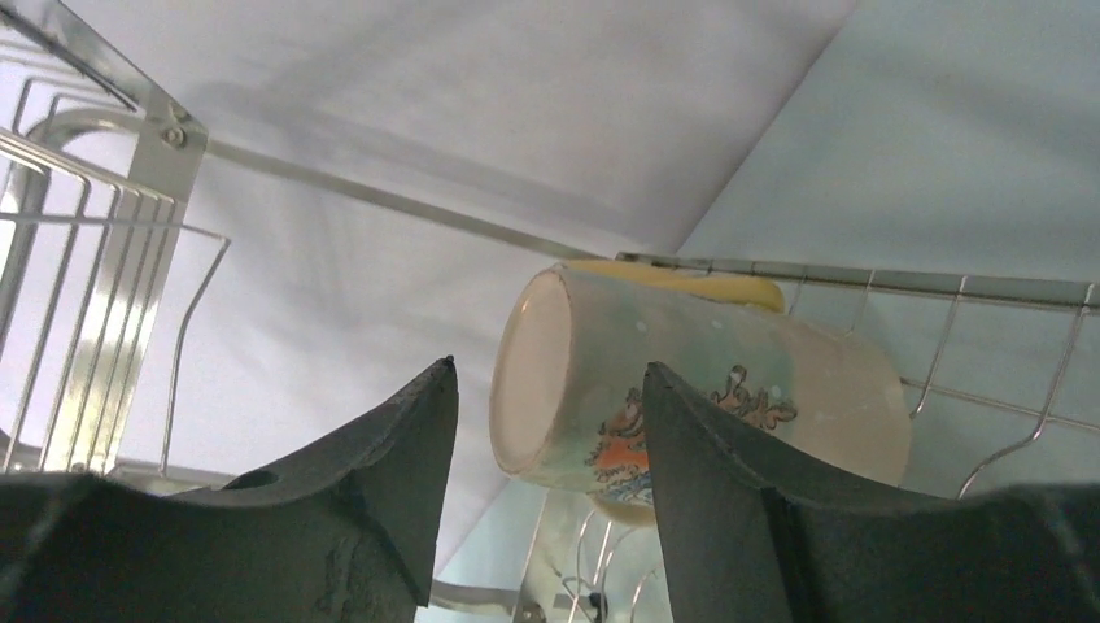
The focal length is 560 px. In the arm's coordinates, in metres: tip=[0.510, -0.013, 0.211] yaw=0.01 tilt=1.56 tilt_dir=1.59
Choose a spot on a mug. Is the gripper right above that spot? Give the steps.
Mug: pixel (795, 377)
Going straight down, the gripper lands at: (1003, 489)
Error right in the picture: about 0.002 m
Error up in the picture: about 0.023 m
Picture right, in the arm's axes = (cos(yaw), sin(yaw)) = (cos(0.01), sin(0.01)) = (1.000, 0.010)
Picture up, in the arm's axes = (-sin(yaw), cos(yaw)) = (-0.010, 1.000)
Move = error right * picture right + error up * picture up = 0.002 * (1.000, 0.010) + 0.023 * (-0.010, 1.000) = (0.002, 0.023) m
Target = tip + move = (0.510, -0.013) + (0.002, 0.023) = (0.512, 0.010) m
Distance to move = sqrt(0.002^2 + 0.023^2) = 0.023 m
Lined up (within 0.02 m)? 0.023 >= 0.02, so no
